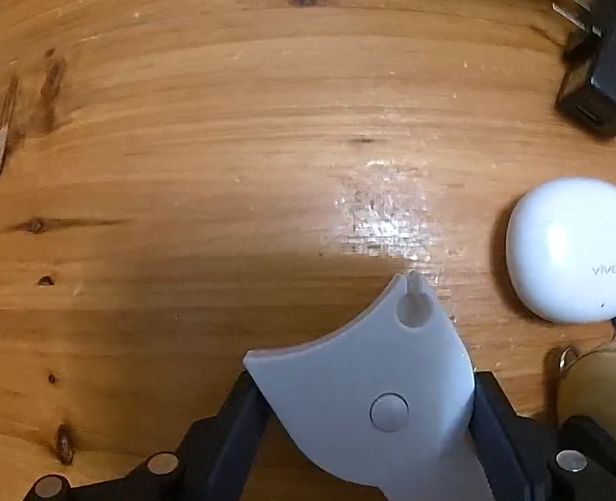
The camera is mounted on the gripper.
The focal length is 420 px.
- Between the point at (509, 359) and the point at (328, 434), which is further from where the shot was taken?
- The point at (509, 359)
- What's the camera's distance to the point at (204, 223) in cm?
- Approx. 12.6 centimetres
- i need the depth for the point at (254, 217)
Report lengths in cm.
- Approx. 12.5 centimetres
